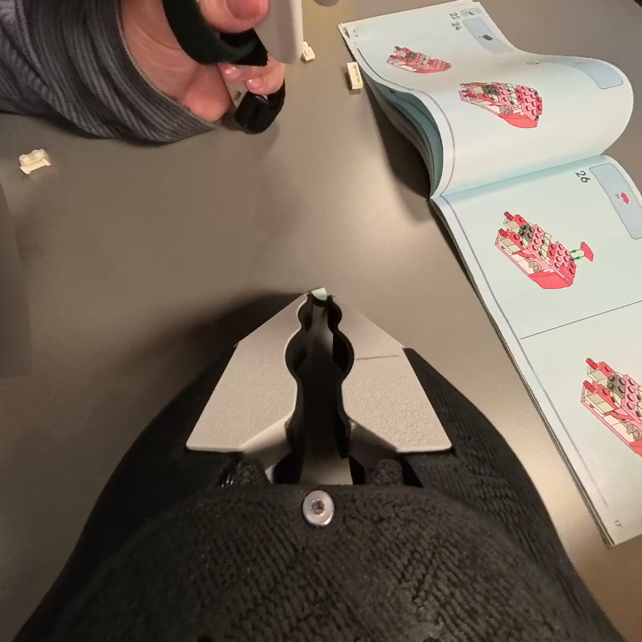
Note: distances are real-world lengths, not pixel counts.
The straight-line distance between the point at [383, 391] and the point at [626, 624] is 6 inches.
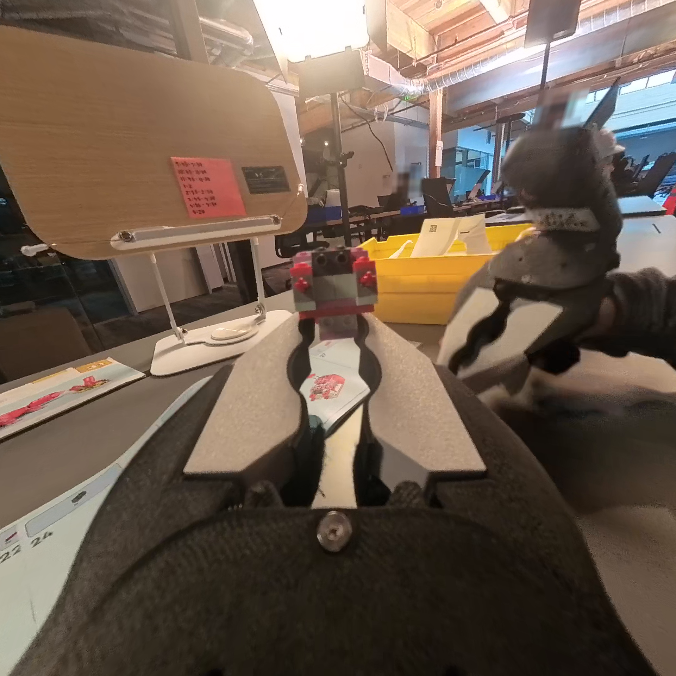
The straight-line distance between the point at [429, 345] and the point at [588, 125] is 10 inches.
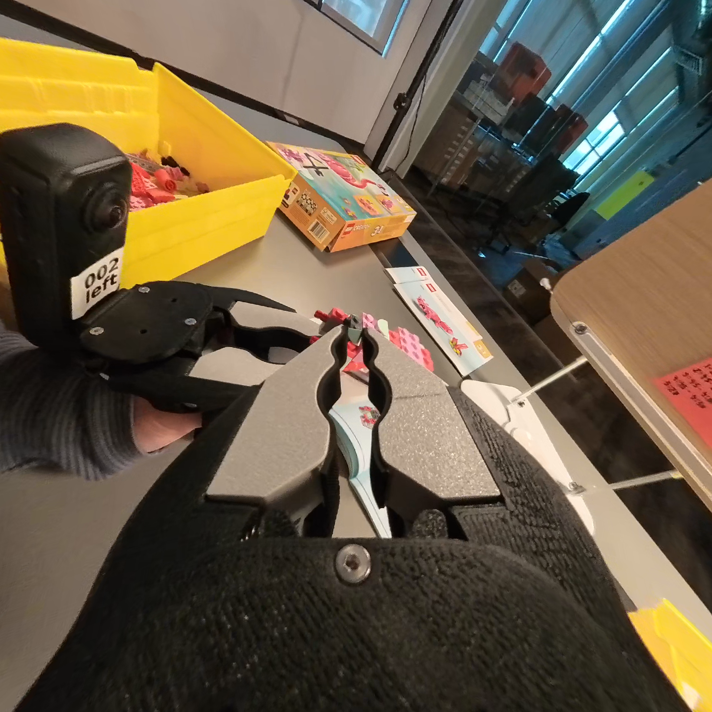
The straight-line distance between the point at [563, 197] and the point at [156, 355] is 239 inches.
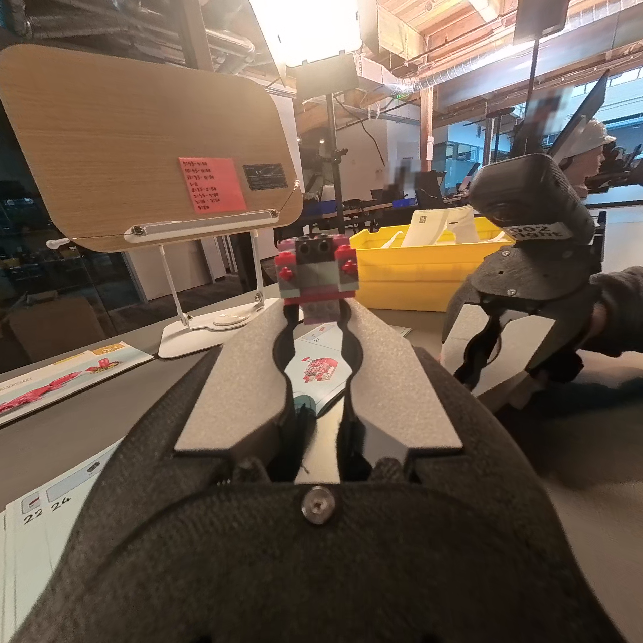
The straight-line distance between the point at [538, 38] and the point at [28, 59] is 98 inches.
